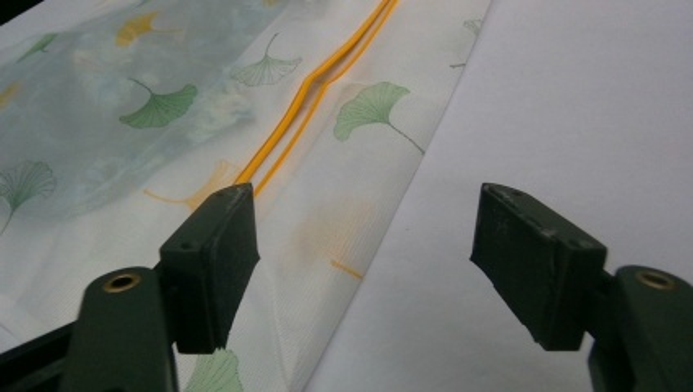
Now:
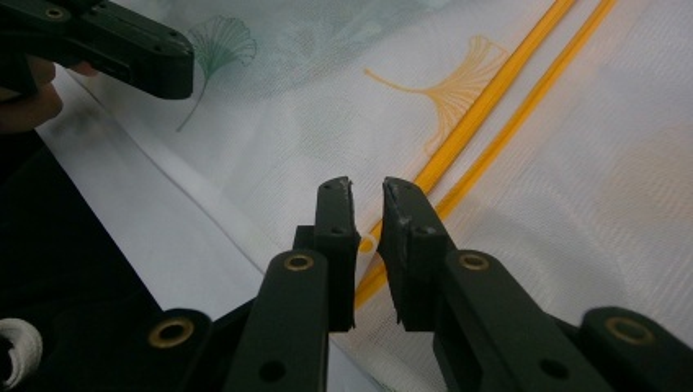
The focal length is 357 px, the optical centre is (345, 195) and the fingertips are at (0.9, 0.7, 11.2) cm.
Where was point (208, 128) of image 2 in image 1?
[8, 252]
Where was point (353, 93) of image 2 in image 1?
[136, 209]
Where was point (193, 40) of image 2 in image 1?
[3, 181]
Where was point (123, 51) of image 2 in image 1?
out of view
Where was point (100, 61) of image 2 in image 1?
out of view
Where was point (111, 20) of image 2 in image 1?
out of view
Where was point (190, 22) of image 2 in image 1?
[3, 166]
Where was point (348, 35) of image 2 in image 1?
[141, 165]
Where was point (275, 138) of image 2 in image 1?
[70, 251]
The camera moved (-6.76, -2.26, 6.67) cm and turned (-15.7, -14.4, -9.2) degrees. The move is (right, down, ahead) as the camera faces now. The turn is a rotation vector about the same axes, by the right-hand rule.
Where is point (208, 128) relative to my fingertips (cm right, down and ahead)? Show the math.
Match in image 1: (8, 252)
Lens distortion: small
Without the rotation = (8, 252) rotated by (15.7, 14.4, 9.2) degrees = (148, 113)
Disparity in x = 148 - 208 = -60 px
Pixels from centre = 148 - 345 = -197 px
Depth = (focal length · move right - pixels from centre · move ahead) / disparity = (357 · (-6.76) - (-197) · 6.67) / (-60) = (-2413.32 - (-1313.99)) / (-60) = -1099.33 / (-60) = 18.3 cm
Right of the camera = (x - centre x) · depth / focal length = (208 - 345) · 18.3 / 357 = -7.0 cm
Down from the camera = (y - centre y) · depth / focal length = (128 - 195) · 18.3 / 357 = -3.4 cm
From the fingertips = (right, down, depth) - fingertips = (-7.0, -3.4, 18.3) - (0.9, 0.7, 11.2) = (-7.9, -4.1, 7.1) cm
Between the fingers? no
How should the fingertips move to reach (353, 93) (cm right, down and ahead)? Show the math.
Match in image 1: (136, 209)
Lens distortion: small
Without the rotation = (136, 209) rotated by (15.7, 14.4, 9.2) degrees = (246, 88)
Disparity in x = 246 - 353 = -107 px
Pixels from centre = 246 - 345 = -99 px
Depth = (focal length · move right - pixels from centre · move ahead) / disparity = (357 · (-6.76) - (-99) · 6.67) / (-107) = (-2413.32 - (-660.33)) / (-107) = -1752.99 / (-107) = 16.4 cm
Right of the camera = (x - centre x) · depth / focal length = (353 - 345) · 16.4 / 357 = 0.4 cm
Down from the camera = (y - centre y) · depth / focal length = (93 - 195) · 16.4 / 357 = -4.7 cm
From the fingertips = (right, down, depth) - fingertips = (0.4, -4.7, 16.4) - (0.9, 0.7, 11.2) = (-0.5, -5.4, 5.2) cm
Between the fingers? no
